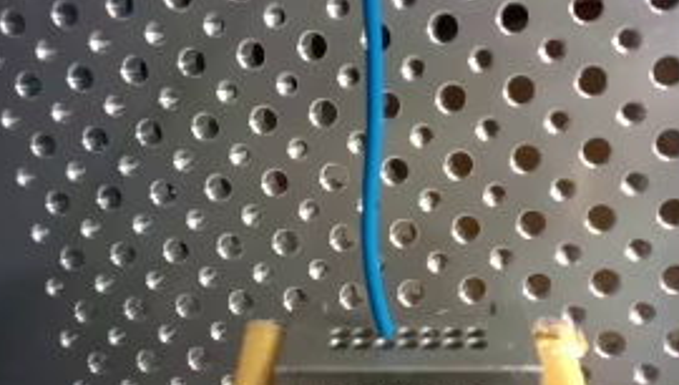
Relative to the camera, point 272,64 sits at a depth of 23.7 centimetres.
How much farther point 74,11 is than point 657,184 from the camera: 4.3 centimetres.
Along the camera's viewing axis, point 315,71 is 23.4 centimetres out.
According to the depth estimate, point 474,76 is 22.0 centimetres from the camera.
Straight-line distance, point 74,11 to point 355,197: 10.8 centimetres.
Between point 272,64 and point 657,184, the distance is 12.0 centimetres.
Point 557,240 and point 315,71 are 8.9 centimetres apart.
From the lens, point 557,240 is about 22.3 centimetres away.
